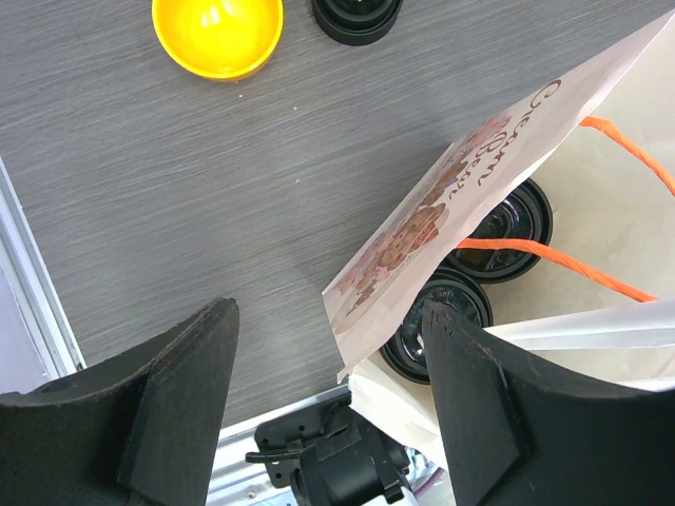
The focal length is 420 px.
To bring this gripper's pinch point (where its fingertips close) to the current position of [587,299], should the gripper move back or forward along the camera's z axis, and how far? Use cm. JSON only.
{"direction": "forward", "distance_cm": 12.8}

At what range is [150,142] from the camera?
412mm

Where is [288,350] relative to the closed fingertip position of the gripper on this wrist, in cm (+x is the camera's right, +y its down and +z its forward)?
(-4.9, 8.1, 28.4)

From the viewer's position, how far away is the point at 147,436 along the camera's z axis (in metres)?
0.077

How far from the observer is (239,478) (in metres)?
0.435

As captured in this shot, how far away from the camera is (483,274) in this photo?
0.974 feet

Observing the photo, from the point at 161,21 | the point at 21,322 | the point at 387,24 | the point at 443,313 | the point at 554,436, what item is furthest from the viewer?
the point at 21,322

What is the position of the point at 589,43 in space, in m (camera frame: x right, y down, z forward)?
(0.265, -0.224, 0.433)

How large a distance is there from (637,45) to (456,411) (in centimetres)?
16.3

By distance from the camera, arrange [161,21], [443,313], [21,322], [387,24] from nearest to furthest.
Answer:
1. [443,313]
2. [161,21]
3. [387,24]
4. [21,322]

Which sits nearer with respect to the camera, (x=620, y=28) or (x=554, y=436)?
(x=554, y=436)

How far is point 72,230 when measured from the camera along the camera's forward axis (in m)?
0.413

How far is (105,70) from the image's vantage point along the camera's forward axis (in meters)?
0.406

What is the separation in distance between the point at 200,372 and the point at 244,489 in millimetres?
399

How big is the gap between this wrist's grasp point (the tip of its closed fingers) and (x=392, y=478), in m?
0.202

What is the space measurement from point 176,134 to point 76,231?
140mm

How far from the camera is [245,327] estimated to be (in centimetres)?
42.9

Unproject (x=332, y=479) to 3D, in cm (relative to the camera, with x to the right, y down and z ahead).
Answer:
(-0.4, 16.4, 30.1)

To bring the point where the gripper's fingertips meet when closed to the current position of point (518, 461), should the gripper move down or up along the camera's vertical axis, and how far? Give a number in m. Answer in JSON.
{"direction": "down", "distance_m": 0.018}

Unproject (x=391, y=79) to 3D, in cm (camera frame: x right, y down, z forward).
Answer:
(5.5, -18.0, 42.3)

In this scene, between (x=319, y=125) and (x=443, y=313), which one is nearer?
(x=443, y=313)

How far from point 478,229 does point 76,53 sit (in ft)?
1.362

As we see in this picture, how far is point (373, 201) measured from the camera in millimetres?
429

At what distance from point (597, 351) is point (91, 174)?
45.5 centimetres

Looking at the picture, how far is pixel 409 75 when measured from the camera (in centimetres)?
42.4

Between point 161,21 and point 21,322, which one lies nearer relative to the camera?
point 161,21

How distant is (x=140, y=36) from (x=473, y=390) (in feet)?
1.501
